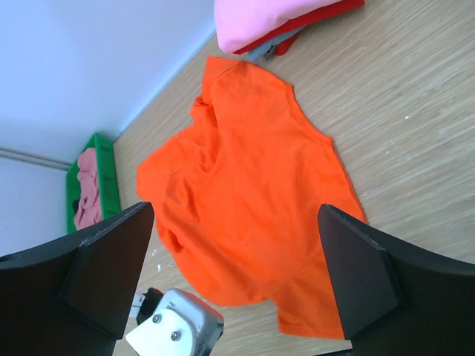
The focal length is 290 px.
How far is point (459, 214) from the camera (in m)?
0.320
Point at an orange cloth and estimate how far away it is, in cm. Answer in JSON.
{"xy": [236, 187], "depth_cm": 55.1}
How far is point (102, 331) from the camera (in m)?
0.099
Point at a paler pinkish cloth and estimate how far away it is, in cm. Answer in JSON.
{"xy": [87, 215], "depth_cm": 87.9}
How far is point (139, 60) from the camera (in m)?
0.758
